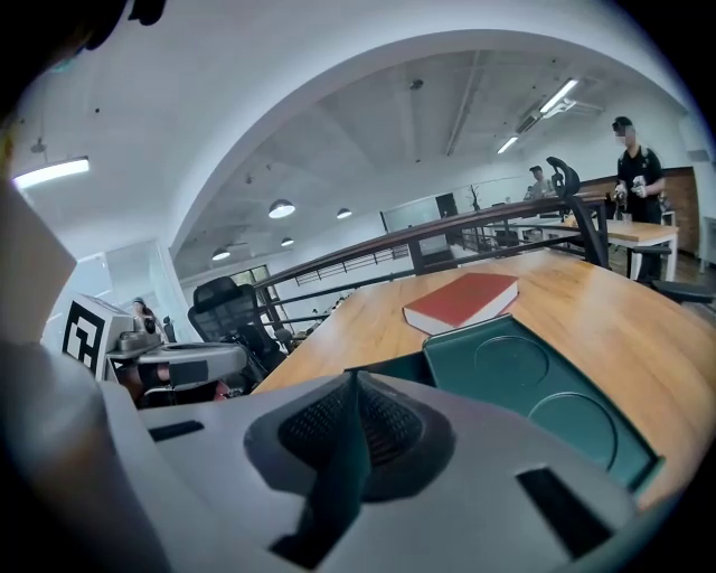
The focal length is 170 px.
Depth of the surface at column 339, row 242 from the viewer (metres)? Somewhere near 5.89 m.
i need the depth for the surface at column 367, row 269
Give it in metres. The surface at column 367, row 269 sits about 6.24 m away.
nearer the camera? the surface at column 384, row 354 or the surface at column 399, row 161 The surface at column 384, row 354 is in front.
Which is further into the scene, the surface at column 285, row 147 or the surface at column 250, row 196? Farther: the surface at column 250, row 196
Using depth, how far is the surface at column 384, row 354 from the surface at column 250, row 196 (metres)? approx 4.56 m
how far away is the surface at column 323, row 282 from the camera in this shot
Give it in metres. It's about 6.80 m away.
Kindly provide the distance between the surface at column 323, row 282 and the surface at column 367, row 269. Give it in metres. Looks like 1.89 m.
